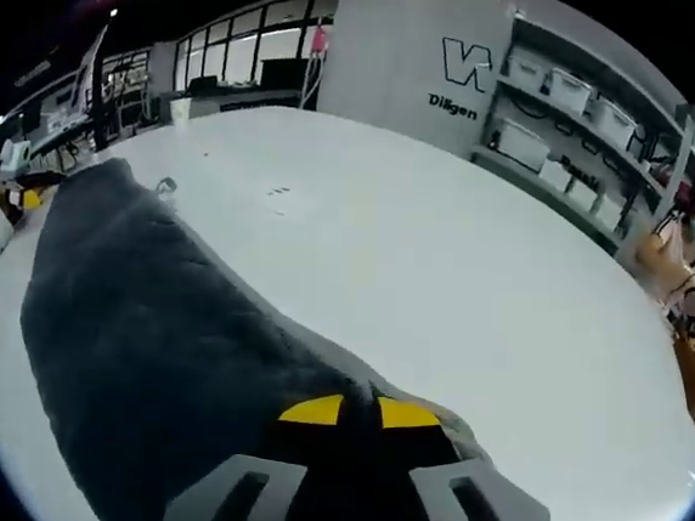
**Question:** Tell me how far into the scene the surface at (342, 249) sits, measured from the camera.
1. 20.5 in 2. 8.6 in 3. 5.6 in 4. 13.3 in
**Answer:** 2. 8.6 in

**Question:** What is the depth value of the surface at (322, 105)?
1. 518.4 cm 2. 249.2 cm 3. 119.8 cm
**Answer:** 2. 249.2 cm

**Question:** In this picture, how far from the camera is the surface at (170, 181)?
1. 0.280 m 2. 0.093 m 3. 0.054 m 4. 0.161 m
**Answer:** 1. 0.280 m

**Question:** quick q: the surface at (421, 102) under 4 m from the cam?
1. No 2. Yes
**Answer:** 2. Yes

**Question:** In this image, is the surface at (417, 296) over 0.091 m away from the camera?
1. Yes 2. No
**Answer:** 1. Yes

